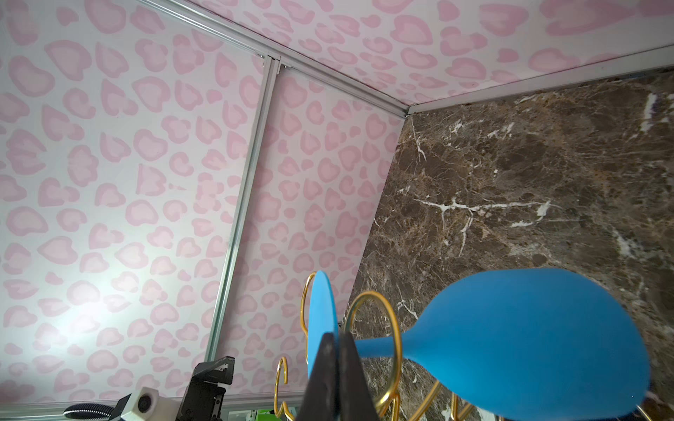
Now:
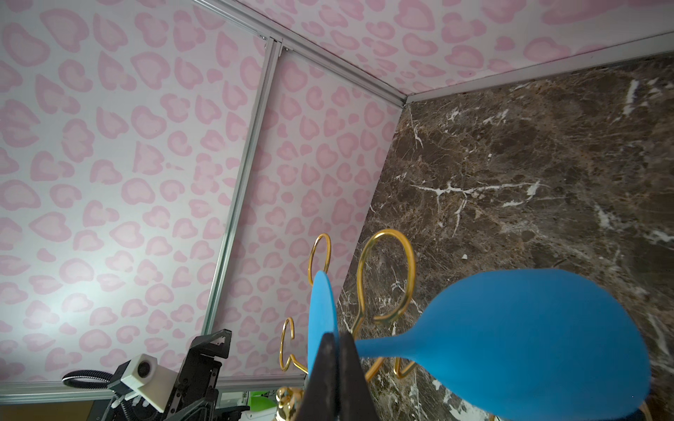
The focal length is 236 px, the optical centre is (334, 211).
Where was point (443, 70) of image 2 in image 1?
[445, 82]
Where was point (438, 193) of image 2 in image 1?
[443, 209]
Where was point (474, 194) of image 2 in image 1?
[480, 211]
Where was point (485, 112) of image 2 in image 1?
[490, 125]
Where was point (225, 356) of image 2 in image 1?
[229, 382]
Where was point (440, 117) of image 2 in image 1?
[442, 129]
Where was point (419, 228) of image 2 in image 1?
[424, 245]
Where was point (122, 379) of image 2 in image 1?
[122, 415]
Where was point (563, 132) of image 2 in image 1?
[574, 148]
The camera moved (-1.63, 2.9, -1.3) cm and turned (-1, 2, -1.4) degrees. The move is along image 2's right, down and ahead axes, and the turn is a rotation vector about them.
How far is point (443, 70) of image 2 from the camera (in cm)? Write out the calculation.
In image 1: (445, 82)
Lens distortion: small, but non-square pixels can throw off triangulation
Depth by eye ~ 51.9 cm
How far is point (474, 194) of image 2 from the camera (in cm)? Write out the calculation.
In image 1: (480, 211)
Lens distortion: small
With the camera's turn undone = (480, 211) rotated by (1, -2, 1.4) degrees = (469, 210)
Disparity in y = 210 - 194 = 16 px
Pixels from centre = 210 - 211 = -1 px
Depth = (focal length * move down - pixels from centre * move ahead) / disparity = (236 * 2.9 - (-1) * (-1.3)) / 16 = (684.4 - 1.3) / 16 = 683.1 / 16 = 42.7 cm
